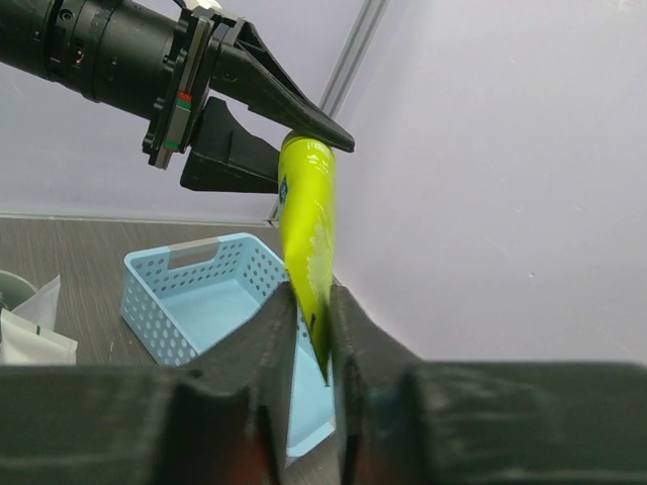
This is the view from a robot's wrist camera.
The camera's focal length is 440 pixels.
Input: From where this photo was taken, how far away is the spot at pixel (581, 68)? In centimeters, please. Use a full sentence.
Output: The distance between the lens and the spot at pixel (581, 68) is 53.7 centimeters.
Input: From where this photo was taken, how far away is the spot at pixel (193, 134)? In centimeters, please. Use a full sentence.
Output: The distance between the lens and the spot at pixel (193, 134) is 23.5 centimeters.
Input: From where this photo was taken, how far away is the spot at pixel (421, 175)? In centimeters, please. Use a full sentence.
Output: The distance between the lens and the spot at pixel (421, 175) is 70.9 centimeters.
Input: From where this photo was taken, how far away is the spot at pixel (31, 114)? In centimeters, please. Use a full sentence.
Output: The distance between the lens and the spot at pixel (31, 114) is 60.3 centimeters.
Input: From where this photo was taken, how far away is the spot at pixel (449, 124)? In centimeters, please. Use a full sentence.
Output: The distance between the lens and the spot at pixel (449, 124) is 67.2 centimeters.
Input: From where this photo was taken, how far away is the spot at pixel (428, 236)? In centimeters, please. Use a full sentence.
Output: The distance between the lens and the spot at pixel (428, 236) is 69.5 centimeters.
